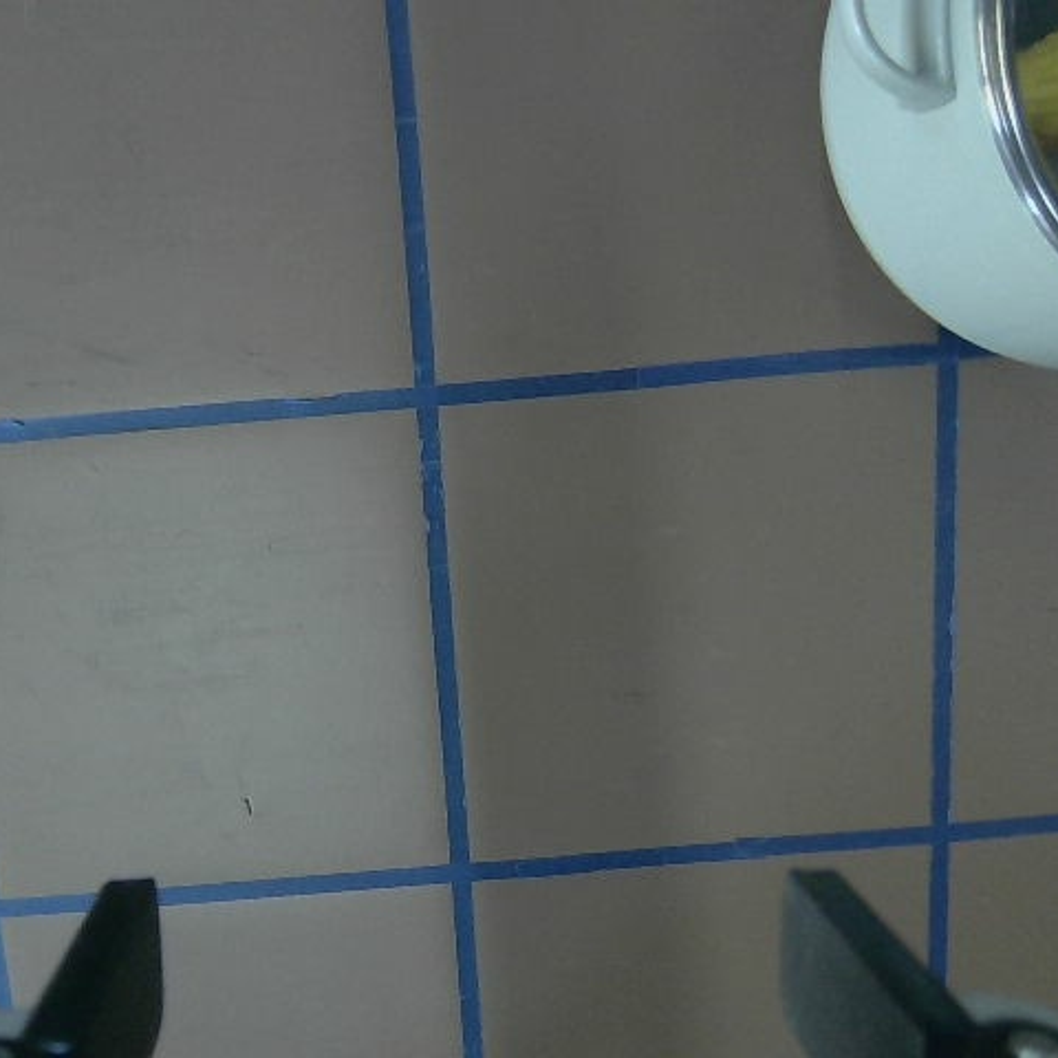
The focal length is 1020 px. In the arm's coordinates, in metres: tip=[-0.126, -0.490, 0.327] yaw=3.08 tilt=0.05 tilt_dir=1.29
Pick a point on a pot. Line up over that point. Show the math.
Pot: at (962, 208)
Spot straight below the gripper: (417, 544)
Gap right in the image ≈ 0.191 m
Gap up in the image ≈ 0.136 m
Image right, in the arm's axes = (cos(yaw), sin(yaw)) = (cos(3.08), sin(3.08)) = (-0.998, 0.062)
Image up, in the arm's axes = (-sin(yaw), cos(yaw)) = (-0.062, -0.998)
Move = gap right · image right + gap up · image up = 0.191 · (-0.998, 0.062) + 0.136 · (-0.062, -0.998) = (-0.199, -0.124) m
Goal = tip + move = (-0.126, -0.490) + (-0.199, -0.124) = (-0.325, -0.614) m
Distance to move = √((-0.199)² + (-0.124)²) = 0.234 m
Lined up to begin with (within 0.02 m)? 0.234 ≥ 0.02, so no
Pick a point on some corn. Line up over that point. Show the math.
Corn: at (1050, 67)
Spot straight below the gripper: (417, 544)
Gap right in the image ≈ 0.233 m
Gap up in the image ≈ 0.190 m
Image right, in the arm's axes = (cos(yaw), sin(yaw)) = (cos(3.08), sin(3.08)) = (-0.998, 0.062)
Image up, in the arm's axes = (-sin(yaw), cos(yaw)) = (-0.062, -0.998)
Move = gap right · image right + gap up · image up = 0.233 · (-0.998, 0.062) + 0.190 · (-0.062, -0.998) = (-0.244, -0.175) m
Goal = tip + move = (-0.126, -0.490) + (-0.244, -0.175) = (-0.370, -0.665) m
Distance to move = √((-0.244)² + (-0.175)²) = 0.300 m
Lined up to begin with (within 0.02 m)? 0.300 ≥ 0.02, so no
